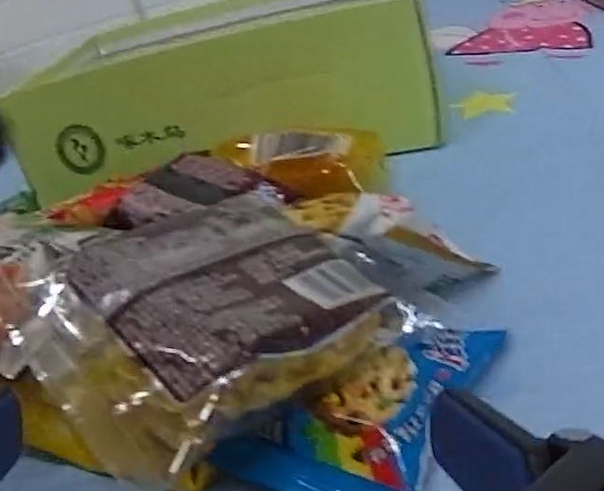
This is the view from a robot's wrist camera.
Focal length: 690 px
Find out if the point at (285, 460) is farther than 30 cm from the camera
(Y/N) N
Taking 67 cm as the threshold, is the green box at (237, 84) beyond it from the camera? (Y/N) N
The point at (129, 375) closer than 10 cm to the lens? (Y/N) N
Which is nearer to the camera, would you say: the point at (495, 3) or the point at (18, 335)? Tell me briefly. The point at (18, 335), it seems.
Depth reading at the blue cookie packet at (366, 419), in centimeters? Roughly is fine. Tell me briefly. Close to 20 cm.
